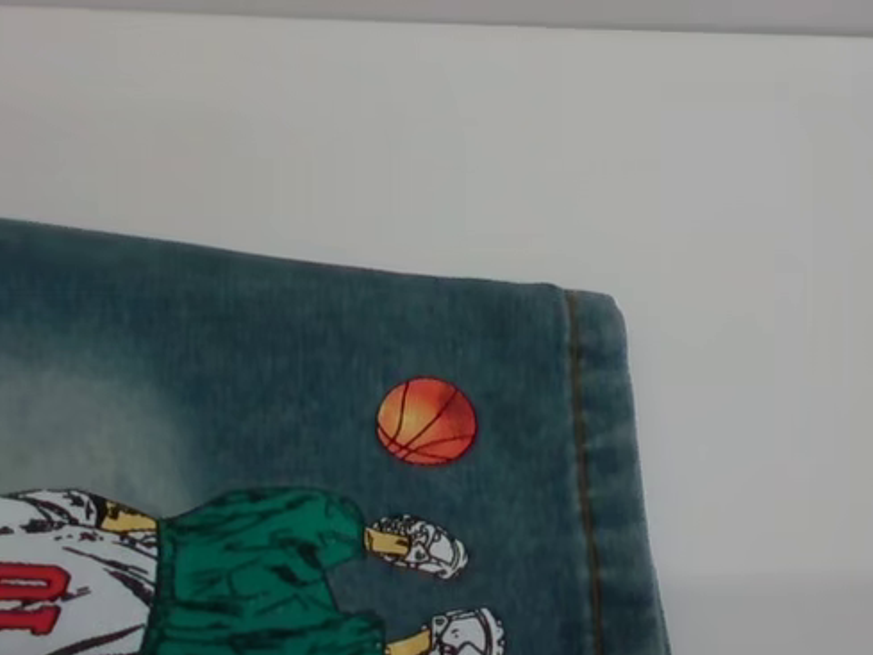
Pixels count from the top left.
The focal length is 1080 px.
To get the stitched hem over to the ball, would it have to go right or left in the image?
left
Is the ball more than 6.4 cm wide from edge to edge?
nope
